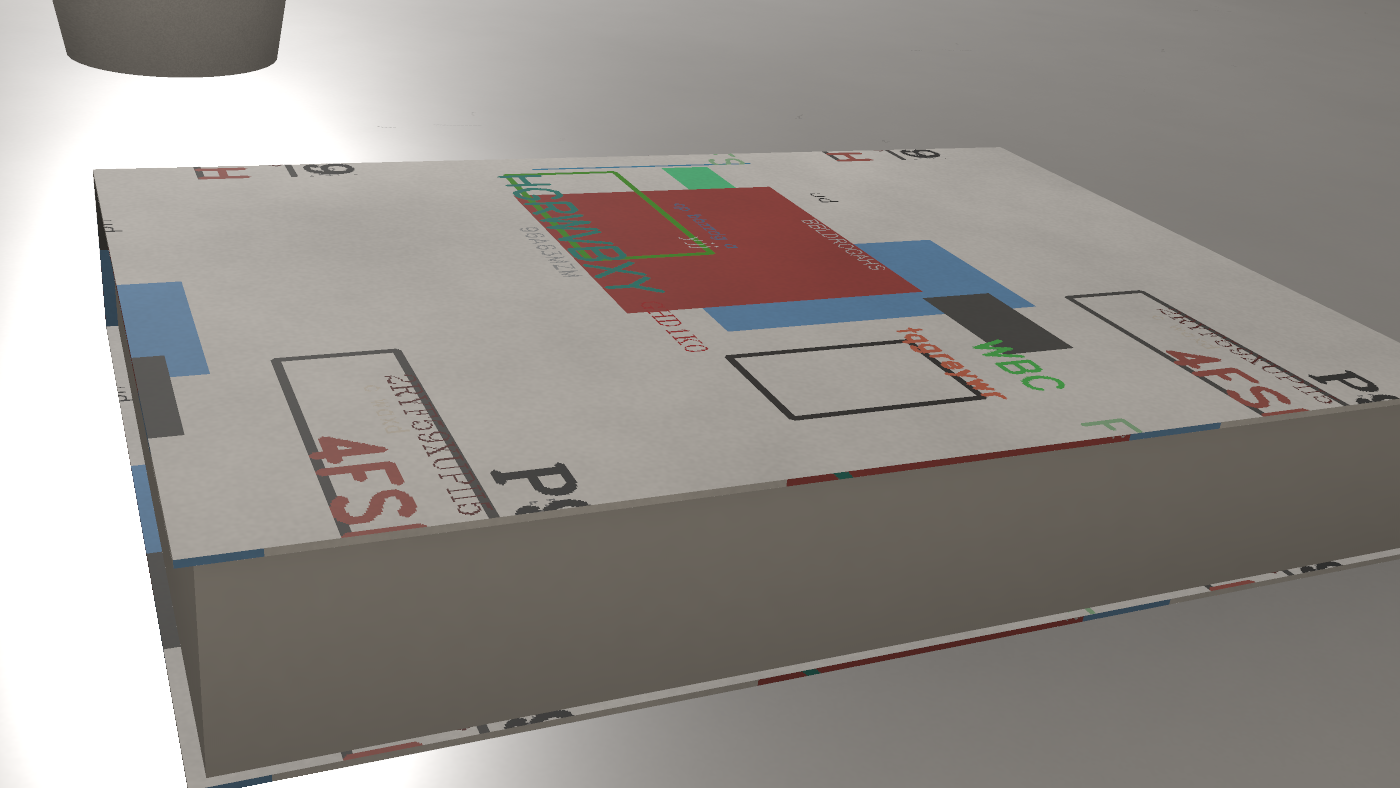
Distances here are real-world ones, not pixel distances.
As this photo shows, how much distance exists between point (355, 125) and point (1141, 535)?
269mm

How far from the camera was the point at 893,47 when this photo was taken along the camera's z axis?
1.904ft

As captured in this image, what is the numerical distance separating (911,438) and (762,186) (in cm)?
10.7

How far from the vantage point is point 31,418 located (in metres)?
0.225

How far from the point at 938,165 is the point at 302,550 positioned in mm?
195

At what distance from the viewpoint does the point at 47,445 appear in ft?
0.716

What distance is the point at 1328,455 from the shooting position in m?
0.212

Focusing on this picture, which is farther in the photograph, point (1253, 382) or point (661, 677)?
point (1253, 382)

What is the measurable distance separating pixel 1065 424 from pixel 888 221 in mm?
84

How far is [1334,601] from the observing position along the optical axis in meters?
0.215

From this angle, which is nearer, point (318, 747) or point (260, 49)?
point (318, 747)

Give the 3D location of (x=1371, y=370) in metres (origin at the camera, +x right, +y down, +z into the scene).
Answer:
(0.104, -0.004, 0.220)

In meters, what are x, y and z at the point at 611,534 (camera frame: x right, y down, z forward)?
(-0.010, 0.016, 0.163)

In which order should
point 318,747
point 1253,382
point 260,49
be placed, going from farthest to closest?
1. point 260,49
2. point 1253,382
3. point 318,747

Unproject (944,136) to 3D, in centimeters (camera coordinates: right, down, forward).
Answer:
(7.8, -8.2, 45.3)

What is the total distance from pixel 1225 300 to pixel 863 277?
0.209 feet

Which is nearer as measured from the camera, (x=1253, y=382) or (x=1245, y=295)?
(x=1253, y=382)

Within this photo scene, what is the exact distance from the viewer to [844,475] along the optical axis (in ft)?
0.563

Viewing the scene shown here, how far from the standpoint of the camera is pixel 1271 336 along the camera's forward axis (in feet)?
0.752

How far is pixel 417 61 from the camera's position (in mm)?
473

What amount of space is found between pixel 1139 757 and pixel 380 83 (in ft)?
1.111

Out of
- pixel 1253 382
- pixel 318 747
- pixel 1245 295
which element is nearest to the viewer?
pixel 318 747

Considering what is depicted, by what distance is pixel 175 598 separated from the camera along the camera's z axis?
0.575 ft
